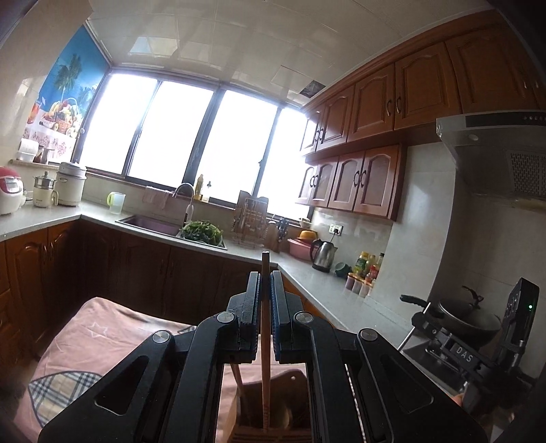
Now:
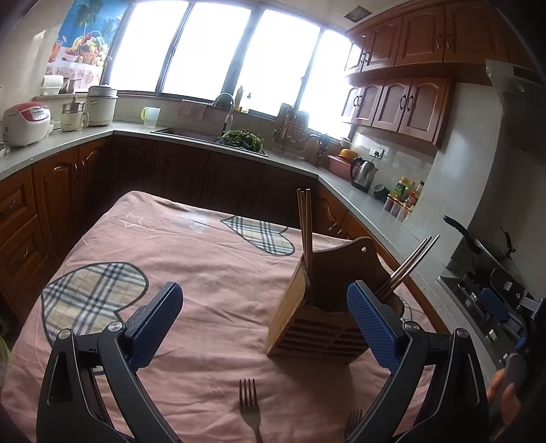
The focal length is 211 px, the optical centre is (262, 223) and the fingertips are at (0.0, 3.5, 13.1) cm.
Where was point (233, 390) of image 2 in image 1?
out of view
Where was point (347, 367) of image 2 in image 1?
out of view
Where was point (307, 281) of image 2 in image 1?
[238, 410]
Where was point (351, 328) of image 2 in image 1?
[287, 435]
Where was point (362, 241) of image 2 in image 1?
[291, 372]
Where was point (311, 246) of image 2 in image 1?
[241, 382]
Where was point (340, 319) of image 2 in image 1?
[274, 432]
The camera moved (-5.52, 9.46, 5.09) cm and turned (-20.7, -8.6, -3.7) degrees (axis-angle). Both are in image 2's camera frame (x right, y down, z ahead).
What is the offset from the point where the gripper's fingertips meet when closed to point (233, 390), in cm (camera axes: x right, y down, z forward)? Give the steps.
In image 1: out of view, so can't triangulate
Estimated depth ≈ 19.2 cm
Right of the camera ≈ -3.5 cm
Down from the camera ≈ 19.9 cm
From the fingertips = (right, down, depth) - fingertips = (-3.5, 19.9, 19.2) - (0.0, 3.5, 13.1) = (-3.5, 16.4, 6.1) cm
Would closing now pinch that exact spot? no
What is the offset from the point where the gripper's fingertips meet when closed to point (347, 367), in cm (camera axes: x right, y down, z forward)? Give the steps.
In image 1: out of view, so can't triangulate
Estimated depth ≈ 25.6 cm
Right of the camera ≈ 13.5 cm
Down from the camera ≈ 22.7 cm
From the fingertips = (right, down, depth) - fingertips = (13.5, 22.7, 25.6) - (0.0, 3.5, 13.1) = (13.5, 19.2, 12.5) cm
Would closing now pinch that exact spot? no
